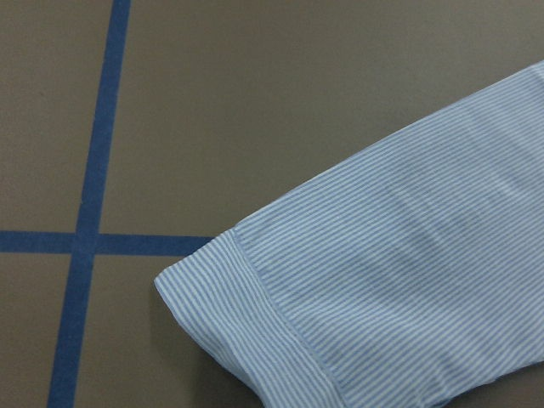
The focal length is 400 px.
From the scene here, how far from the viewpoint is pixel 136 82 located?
0.707ft

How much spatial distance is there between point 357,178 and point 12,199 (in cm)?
17.2

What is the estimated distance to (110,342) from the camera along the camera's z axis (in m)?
0.169

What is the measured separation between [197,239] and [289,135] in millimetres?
78

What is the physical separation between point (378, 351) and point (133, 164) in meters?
0.148

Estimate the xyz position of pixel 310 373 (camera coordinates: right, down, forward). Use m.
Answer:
(0.016, 0.071, 0.167)

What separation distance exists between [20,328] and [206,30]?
0.605 feet

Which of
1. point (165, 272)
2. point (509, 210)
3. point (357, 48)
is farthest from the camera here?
point (357, 48)

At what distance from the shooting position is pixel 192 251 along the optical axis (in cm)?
19.0

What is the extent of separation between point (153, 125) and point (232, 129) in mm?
42

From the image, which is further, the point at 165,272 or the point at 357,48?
the point at 357,48

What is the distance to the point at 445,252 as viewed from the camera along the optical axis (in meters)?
0.212

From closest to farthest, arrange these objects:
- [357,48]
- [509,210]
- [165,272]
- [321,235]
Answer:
[165,272], [321,235], [509,210], [357,48]

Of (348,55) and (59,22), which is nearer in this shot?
(59,22)

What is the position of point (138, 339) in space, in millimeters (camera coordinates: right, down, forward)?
(-58, 58, 172)

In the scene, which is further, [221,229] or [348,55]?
[348,55]

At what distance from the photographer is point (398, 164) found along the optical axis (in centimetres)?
22.6

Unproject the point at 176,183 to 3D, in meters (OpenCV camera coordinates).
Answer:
(-0.048, -0.012, 0.200)

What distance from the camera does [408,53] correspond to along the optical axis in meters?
0.260

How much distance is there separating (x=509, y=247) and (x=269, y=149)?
5.72 inches

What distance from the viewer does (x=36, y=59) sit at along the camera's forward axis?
209 millimetres

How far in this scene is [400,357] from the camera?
18.1 centimetres

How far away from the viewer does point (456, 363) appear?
0.611 feet
